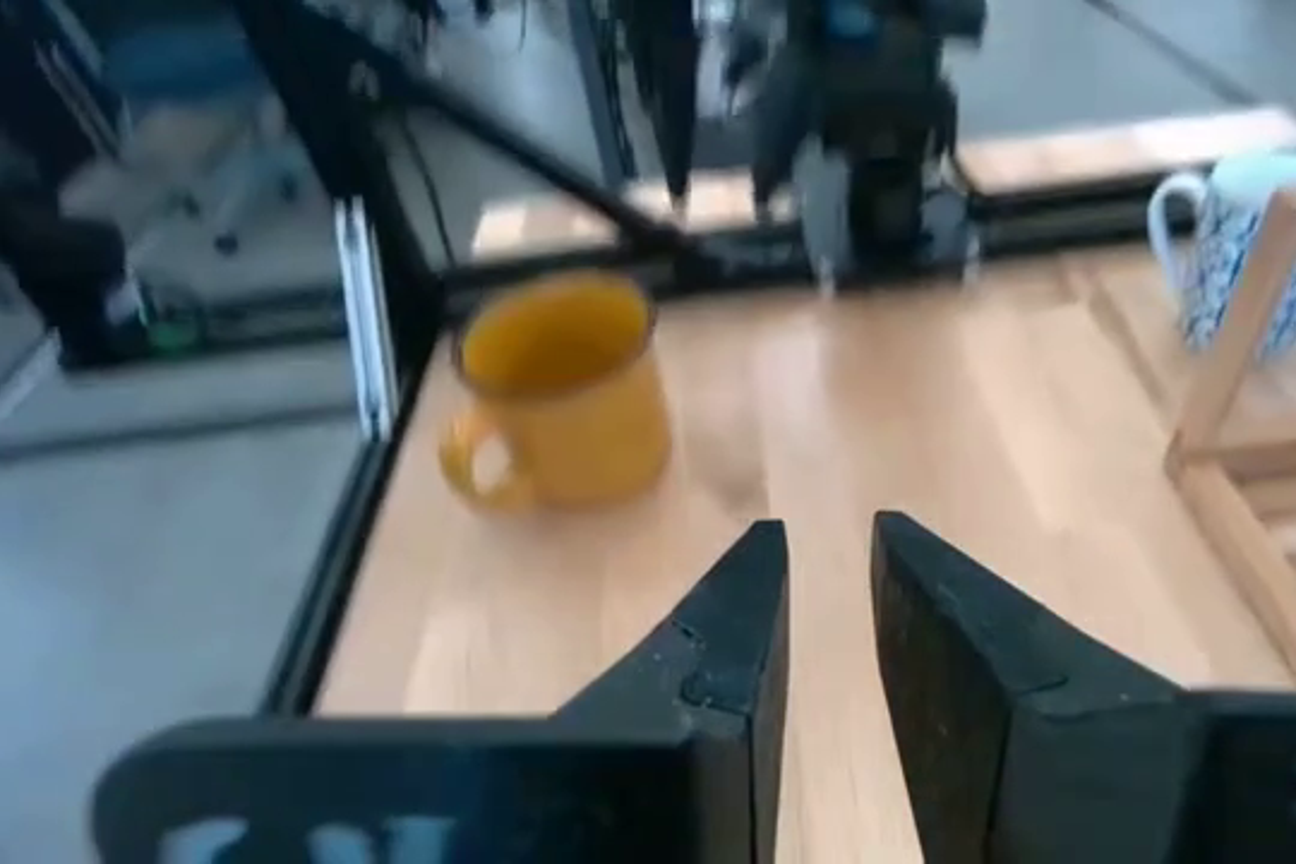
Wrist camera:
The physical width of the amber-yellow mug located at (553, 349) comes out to 0.106 m.
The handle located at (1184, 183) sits 0.509 m from the camera.
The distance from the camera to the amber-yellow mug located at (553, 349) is 0.474 m.
